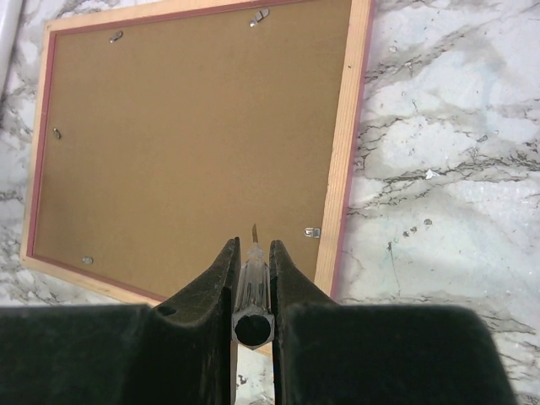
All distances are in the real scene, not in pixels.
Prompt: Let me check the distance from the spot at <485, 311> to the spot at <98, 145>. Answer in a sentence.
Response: The straight-line distance between the spot at <485, 311> and the spot at <98, 145> is 0.437m.

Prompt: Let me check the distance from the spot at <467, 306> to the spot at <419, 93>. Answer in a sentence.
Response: The straight-line distance between the spot at <467, 306> and the spot at <419, 93> is 0.170m.

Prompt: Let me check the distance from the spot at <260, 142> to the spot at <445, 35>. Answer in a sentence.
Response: The straight-line distance between the spot at <260, 142> and the spot at <445, 35> is 0.174m.

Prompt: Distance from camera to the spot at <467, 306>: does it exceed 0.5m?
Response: Nope.

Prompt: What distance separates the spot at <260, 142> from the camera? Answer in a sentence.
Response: Looking through the camera, the spot at <260, 142> is about 0.312m away.

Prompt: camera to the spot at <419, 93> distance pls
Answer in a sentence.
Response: Seen from the camera, the spot at <419, 93> lies at a depth of 0.264m.

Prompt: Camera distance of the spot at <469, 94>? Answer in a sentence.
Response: Seen from the camera, the spot at <469, 94> lies at a depth of 0.249m.

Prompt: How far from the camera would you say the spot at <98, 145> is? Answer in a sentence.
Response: From where the picture was taken, the spot at <98, 145> is about 0.408m away.

